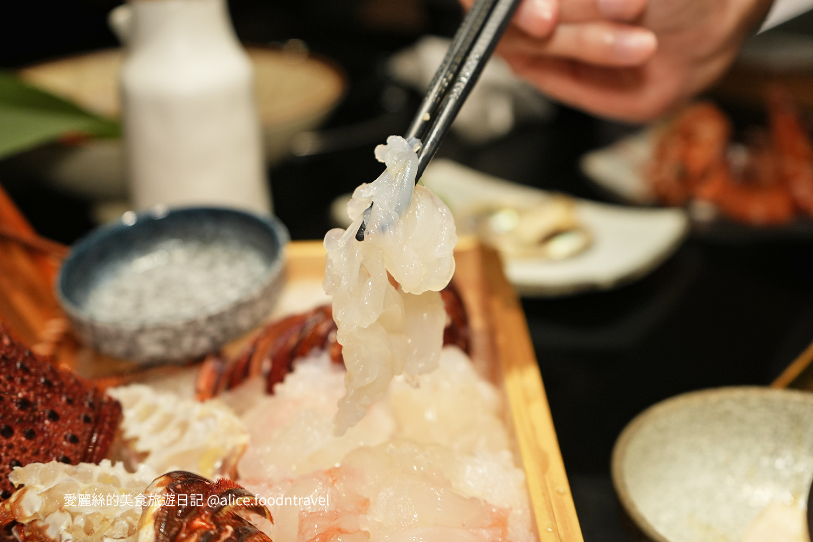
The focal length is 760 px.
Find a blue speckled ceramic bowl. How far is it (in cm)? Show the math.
Location: (156, 294)
Endpoints: (61, 304), (283, 257)
Span in the image = √((283 - 61)² + (304 - 257)²) = 227 px
Real span ≈ 9.2 cm
Depth = focal length · real span / span in the image = 760 · 9.2 / 227 = 30.8 cm
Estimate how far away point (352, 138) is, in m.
0.509
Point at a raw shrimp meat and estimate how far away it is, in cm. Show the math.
Location: (370, 289)
Endpoints: (341, 433), (409, 141)
Span in the image = √((409 - 341)² + (433 - 141)²) = 300 px
Real span ≈ 8.7 cm
Depth = focal length · real span / span in the image = 760 · 8.7 / 300 = 22.0 cm
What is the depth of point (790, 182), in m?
0.444
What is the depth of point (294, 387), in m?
0.264
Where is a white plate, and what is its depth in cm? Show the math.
Location: (605, 222)
Endpoints: (336, 200), (663, 259)
Span in the image = √((663 - 336)² + (259 - 200)²) = 332 px
Real span ≈ 17.3 cm
Depth = focal length · real span / span in the image = 760 · 17.3 / 332 = 39.6 cm
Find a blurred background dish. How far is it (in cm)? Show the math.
Location: (97, 91)
Endpoints: (11, 162), (346, 82)
Span in the image = √((346 - 11)² + (162 - 82)²) = 344 px
Real span ≈ 20.6 cm
Depth = focal length · real span / span in the image = 760 · 20.6 / 344 = 45.5 cm
